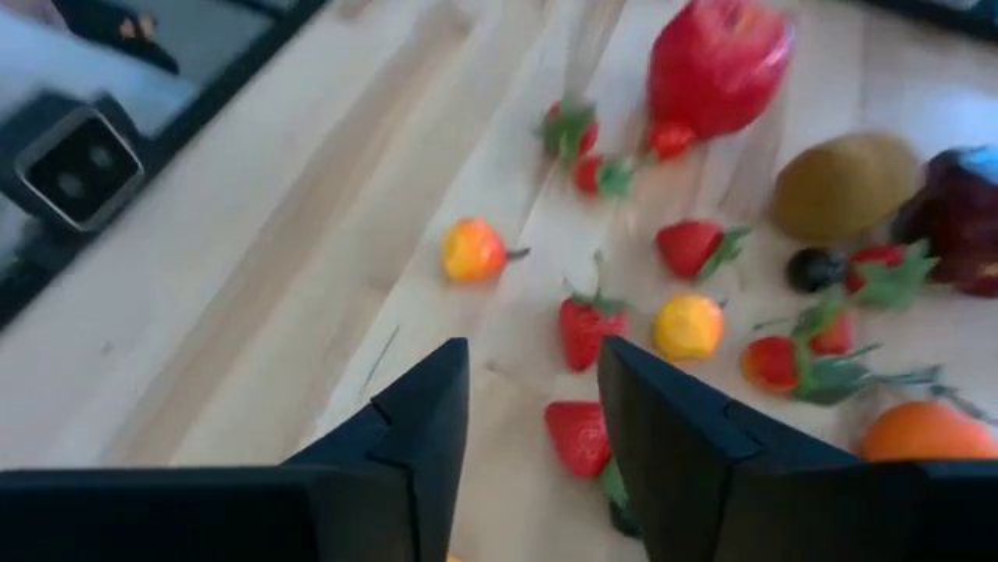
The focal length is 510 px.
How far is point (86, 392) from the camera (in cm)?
21.0
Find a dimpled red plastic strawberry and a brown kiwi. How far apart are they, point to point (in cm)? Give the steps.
Dimpled red plastic strawberry: at (590, 313), depth ≈ 22.6 cm
Brown kiwi: at (847, 181), depth ≈ 25.5 cm
Difference across the image ≈ 15.1 cm
Depth difference = 25.5 − 22.6 = 2.9 cm
Distance = √(difference across the image² + depth difference²) = √(15.1² + 2.9²) = 15.4 cm
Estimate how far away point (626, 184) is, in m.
0.28
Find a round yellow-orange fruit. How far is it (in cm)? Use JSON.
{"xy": [920, 431], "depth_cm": 20.8}
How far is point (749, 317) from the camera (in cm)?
26.4
